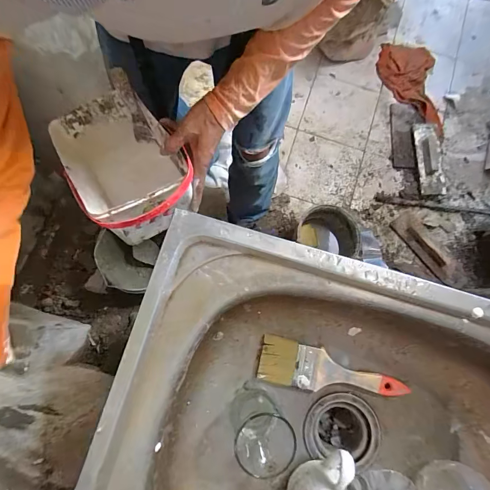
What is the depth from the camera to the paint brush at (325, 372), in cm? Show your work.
Opposite edges: (260, 351), (410, 392)
True size parallel to the image plane ~ 22.3 cm
Apparent size = sqrt((410 - 260)**2 + (392 - 351)**2) = 156 px
Focal length ~ 320 px
Distance from the camera = focal length * true size / apparent size = 320 * 22.3 / 156 = 45.7 cm
